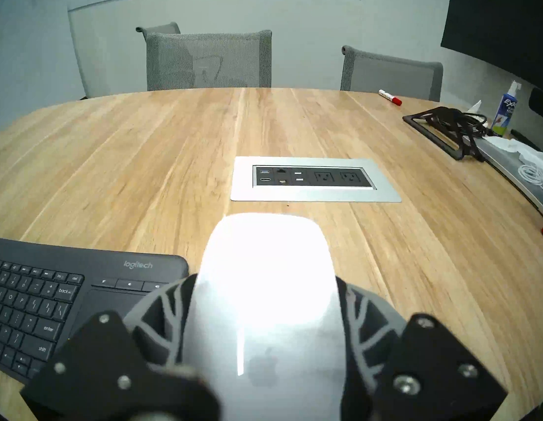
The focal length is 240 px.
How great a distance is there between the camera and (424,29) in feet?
6.474

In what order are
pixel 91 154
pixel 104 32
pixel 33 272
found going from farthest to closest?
pixel 104 32
pixel 91 154
pixel 33 272

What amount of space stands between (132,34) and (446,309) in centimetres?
287.1

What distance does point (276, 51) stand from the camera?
214.0 centimetres

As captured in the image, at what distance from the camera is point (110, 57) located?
80.00 inches

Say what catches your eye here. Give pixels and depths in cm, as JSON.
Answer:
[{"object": "silver power panel", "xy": [314, 177], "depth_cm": 37.3}, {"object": "mouse", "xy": [266, 299], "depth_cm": 9.4}]

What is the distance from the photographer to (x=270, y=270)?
0.339 feet

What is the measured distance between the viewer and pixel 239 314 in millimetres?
90

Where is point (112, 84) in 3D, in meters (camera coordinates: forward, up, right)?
(2.210, 1.320, -1.649)

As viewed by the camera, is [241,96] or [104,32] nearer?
[241,96]

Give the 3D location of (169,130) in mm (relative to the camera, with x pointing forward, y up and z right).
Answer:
(484, 169, -215)

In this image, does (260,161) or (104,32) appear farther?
(104,32)

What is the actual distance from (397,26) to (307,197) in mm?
2662

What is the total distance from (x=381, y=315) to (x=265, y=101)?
68.0 centimetres

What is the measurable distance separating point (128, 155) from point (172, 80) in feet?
1.922

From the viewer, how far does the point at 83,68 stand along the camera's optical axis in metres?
2.051

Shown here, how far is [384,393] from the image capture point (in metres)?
0.048

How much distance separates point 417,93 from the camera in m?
0.906
